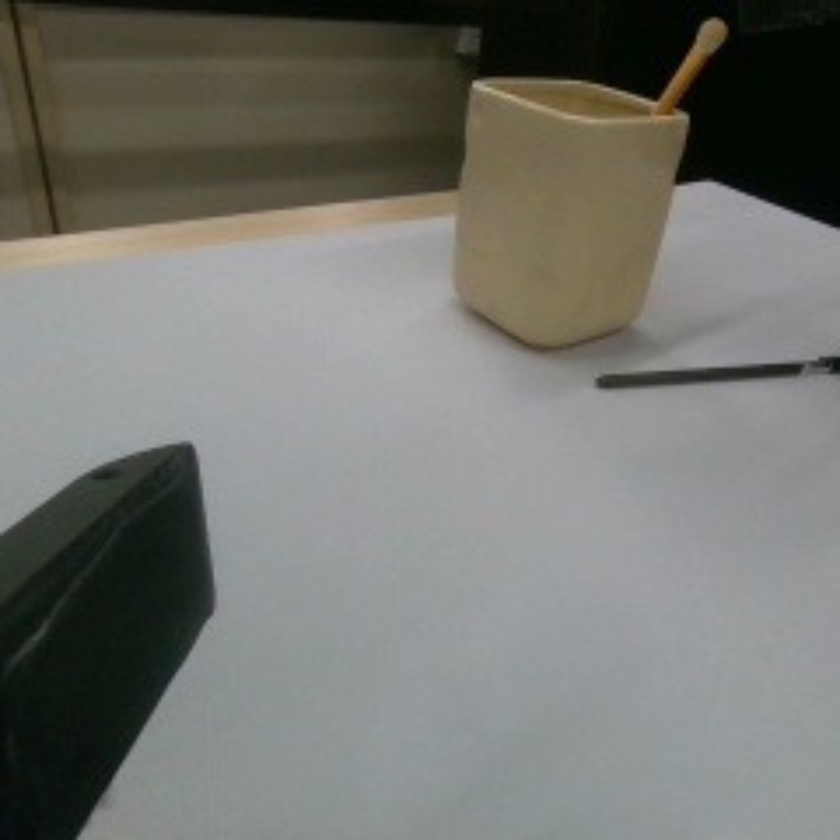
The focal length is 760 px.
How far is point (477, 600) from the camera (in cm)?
22.9
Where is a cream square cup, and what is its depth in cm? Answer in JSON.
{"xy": [572, 152], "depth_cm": 31.6}
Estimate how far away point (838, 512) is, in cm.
29.1
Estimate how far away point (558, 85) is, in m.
0.382
